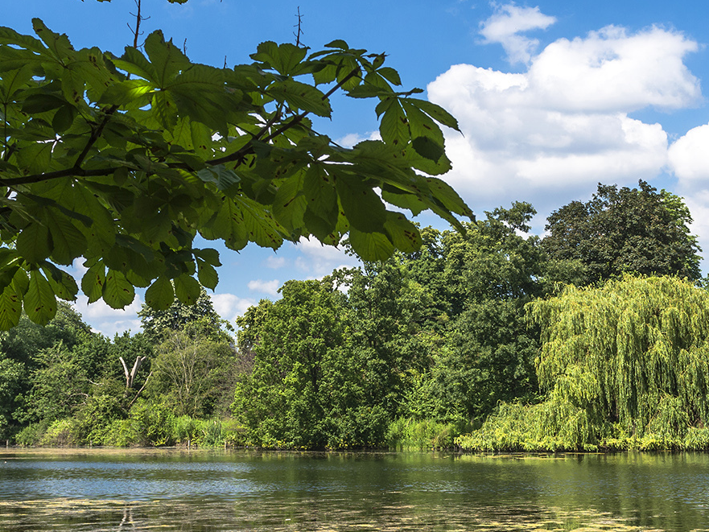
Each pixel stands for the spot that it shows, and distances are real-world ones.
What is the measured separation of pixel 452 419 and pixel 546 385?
8.85m

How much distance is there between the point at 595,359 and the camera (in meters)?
43.5

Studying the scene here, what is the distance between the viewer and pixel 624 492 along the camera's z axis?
25.4m

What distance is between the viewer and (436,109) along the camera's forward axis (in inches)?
82.6

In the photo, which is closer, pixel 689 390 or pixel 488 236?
pixel 689 390

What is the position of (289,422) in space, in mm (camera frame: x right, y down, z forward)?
(-3374, 8432, 58824)

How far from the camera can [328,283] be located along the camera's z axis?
226ft

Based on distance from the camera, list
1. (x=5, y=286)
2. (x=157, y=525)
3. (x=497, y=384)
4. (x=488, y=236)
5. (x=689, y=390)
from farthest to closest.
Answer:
(x=488, y=236) → (x=497, y=384) → (x=689, y=390) → (x=157, y=525) → (x=5, y=286)

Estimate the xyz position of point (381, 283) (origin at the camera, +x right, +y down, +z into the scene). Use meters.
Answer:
(1.85, 1.12, 68.73)

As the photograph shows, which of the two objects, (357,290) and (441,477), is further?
(357,290)

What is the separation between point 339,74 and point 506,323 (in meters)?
59.0

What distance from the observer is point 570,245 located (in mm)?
76998

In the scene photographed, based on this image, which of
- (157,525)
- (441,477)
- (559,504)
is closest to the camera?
(157,525)

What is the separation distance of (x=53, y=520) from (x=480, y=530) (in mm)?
7759

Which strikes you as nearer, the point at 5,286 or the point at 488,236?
the point at 5,286

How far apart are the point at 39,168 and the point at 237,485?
1103 inches

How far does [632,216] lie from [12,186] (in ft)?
247

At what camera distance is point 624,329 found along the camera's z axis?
43176 mm

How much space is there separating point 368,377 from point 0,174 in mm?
60062

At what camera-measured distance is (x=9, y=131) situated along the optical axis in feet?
8.21

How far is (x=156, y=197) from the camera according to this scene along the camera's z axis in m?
2.28

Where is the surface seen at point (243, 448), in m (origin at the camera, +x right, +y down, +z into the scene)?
(-6.09, 10.26, 61.78)

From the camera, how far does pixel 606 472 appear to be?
34.5m
